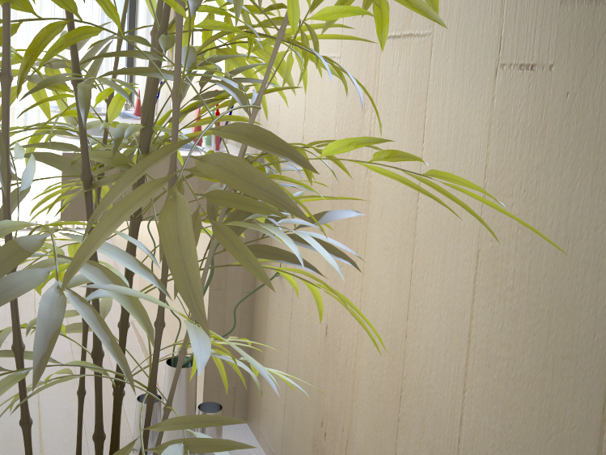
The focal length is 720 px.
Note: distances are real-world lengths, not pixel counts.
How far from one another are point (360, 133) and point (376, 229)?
0.20 metres

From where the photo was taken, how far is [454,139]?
1.11m

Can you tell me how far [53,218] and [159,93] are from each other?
1.25 meters

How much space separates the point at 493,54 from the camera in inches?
39.7

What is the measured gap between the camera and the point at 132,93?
431 cm

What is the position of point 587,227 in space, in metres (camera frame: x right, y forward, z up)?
(0.34, 0.85, 0.00)

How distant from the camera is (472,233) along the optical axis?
42.0 inches

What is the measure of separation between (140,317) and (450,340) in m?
0.64

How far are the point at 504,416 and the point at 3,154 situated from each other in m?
0.78

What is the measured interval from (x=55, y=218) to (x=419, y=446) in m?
3.49

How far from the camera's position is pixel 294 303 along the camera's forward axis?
5.77ft

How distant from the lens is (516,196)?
0.97 metres

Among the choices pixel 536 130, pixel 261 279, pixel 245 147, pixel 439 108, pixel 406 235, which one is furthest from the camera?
pixel 406 235

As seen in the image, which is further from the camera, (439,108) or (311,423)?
(311,423)

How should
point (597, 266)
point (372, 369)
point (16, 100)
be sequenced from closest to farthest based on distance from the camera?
point (597, 266)
point (372, 369)
point (16, 100)

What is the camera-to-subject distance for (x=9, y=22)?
62cm

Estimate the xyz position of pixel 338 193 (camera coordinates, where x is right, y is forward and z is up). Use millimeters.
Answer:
(75, 1512, 71)

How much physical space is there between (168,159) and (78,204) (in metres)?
0.25

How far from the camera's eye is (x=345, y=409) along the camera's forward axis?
1.50m

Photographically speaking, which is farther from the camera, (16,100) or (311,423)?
(16,100)

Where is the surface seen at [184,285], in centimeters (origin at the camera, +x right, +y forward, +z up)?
(-7, 44, -4)

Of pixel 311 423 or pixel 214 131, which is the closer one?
pixel 214 131

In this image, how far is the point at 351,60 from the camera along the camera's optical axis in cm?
144
